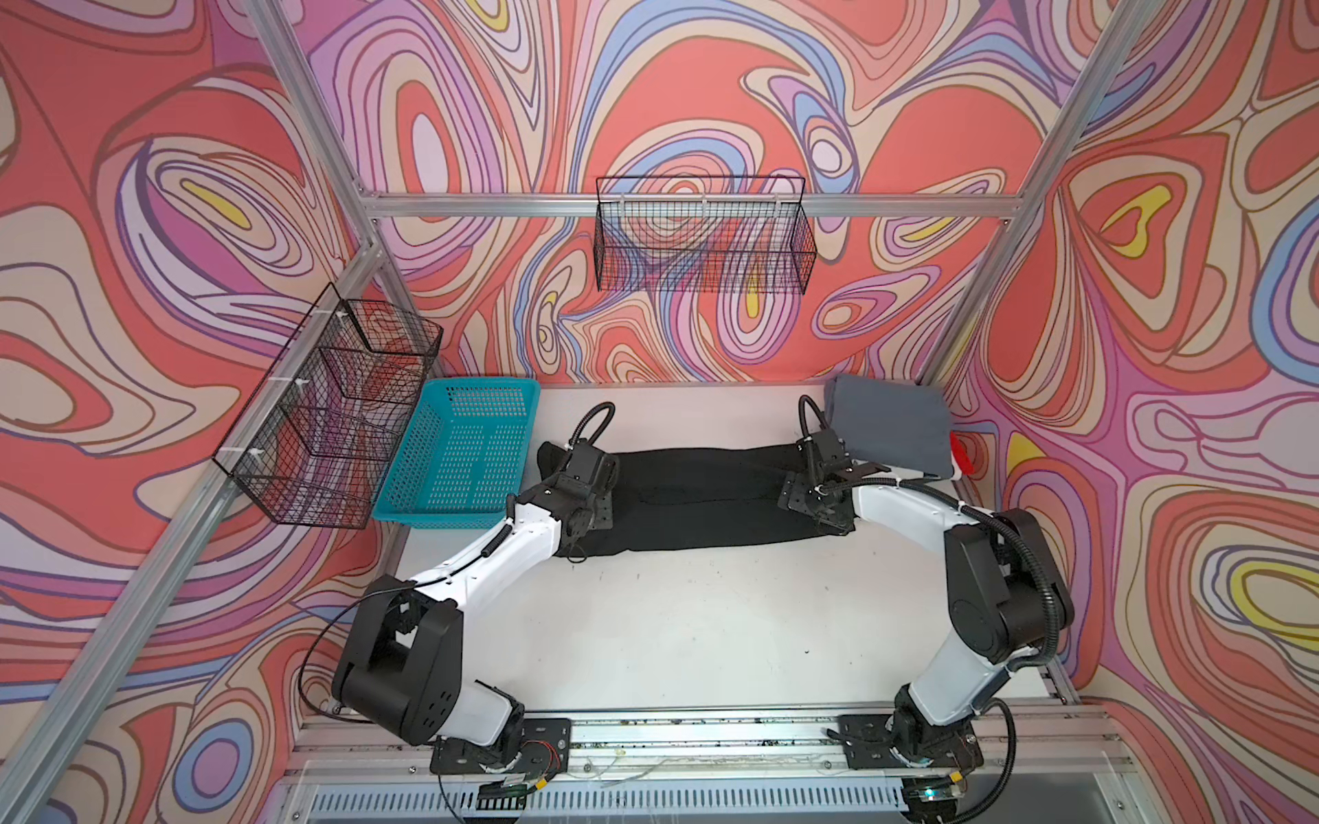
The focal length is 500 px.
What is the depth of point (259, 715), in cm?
68.6
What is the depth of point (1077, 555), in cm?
82.4
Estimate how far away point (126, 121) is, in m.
0.533
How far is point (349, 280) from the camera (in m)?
0.880
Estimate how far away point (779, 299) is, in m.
1.126
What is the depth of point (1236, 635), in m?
0.592
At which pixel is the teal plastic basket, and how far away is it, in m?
(457, 452), 1.112 m
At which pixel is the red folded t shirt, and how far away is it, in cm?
(960, 452), 113.0 cm
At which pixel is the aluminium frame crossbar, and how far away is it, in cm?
(372, 204), 91.1 cm
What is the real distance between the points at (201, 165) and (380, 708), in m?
0.682
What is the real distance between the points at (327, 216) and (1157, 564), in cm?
137.0
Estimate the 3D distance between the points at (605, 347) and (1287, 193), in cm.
105.4
